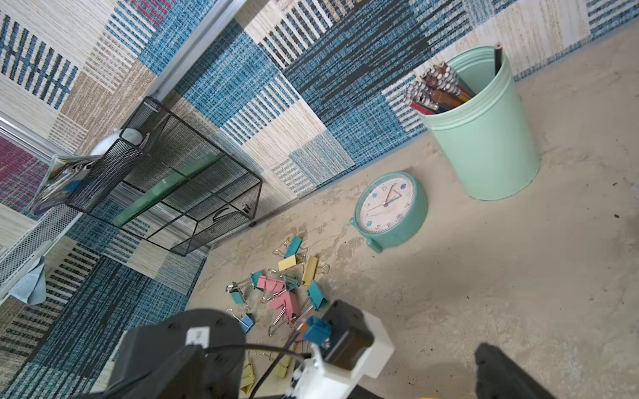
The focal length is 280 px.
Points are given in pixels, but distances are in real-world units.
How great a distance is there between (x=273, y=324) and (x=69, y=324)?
1.786ft

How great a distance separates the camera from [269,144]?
2.305 ft

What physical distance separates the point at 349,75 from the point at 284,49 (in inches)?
5.19

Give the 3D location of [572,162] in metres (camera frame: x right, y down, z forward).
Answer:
(0.323, -0.044, 0.338)

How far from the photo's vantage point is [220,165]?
0.763m

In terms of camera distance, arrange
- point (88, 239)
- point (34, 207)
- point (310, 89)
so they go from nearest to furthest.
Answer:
point (310, 89)
point (34, 207)
point (88, 239)

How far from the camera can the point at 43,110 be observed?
0.726 metres

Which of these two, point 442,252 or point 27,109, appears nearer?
point 442,252

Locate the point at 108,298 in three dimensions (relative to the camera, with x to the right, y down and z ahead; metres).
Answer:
(-0.562, 0.248, 0.800)

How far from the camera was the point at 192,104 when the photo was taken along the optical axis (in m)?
0.663

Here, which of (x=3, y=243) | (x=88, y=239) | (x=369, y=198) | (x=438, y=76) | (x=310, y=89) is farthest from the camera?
(x=88, y=239)

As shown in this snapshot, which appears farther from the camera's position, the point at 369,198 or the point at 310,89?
the point at 310,89

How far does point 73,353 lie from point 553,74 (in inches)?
44.71

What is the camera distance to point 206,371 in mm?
179

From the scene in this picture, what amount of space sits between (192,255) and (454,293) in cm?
90.0

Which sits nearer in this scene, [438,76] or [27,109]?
[438,76]

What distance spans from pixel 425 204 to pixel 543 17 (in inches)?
13.32

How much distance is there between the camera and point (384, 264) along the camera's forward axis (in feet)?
1.484

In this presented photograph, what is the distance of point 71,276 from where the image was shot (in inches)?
30.00

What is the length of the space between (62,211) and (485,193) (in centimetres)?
92.8

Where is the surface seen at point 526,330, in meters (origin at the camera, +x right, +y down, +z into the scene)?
(0.215, 0.127, 0.277)

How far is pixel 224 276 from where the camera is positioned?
81.5 centimetres

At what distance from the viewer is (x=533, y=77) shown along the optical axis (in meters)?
0.467
